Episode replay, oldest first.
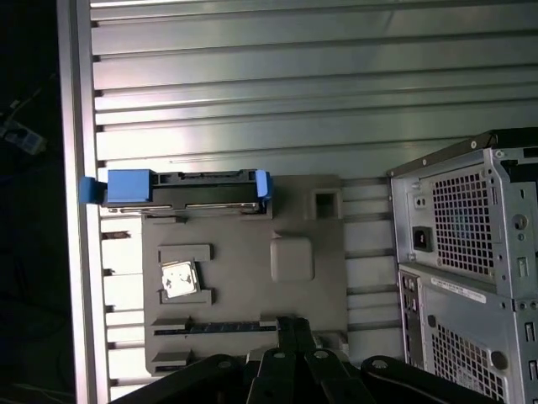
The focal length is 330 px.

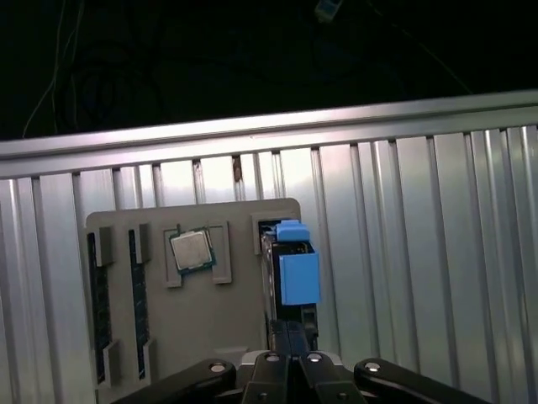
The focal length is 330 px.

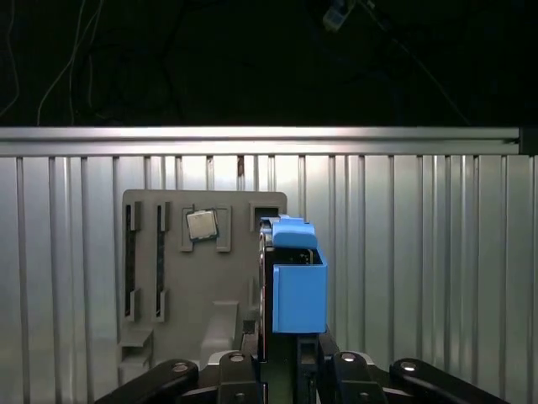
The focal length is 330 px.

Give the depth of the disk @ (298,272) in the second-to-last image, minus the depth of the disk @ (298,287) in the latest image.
57 millimetres.
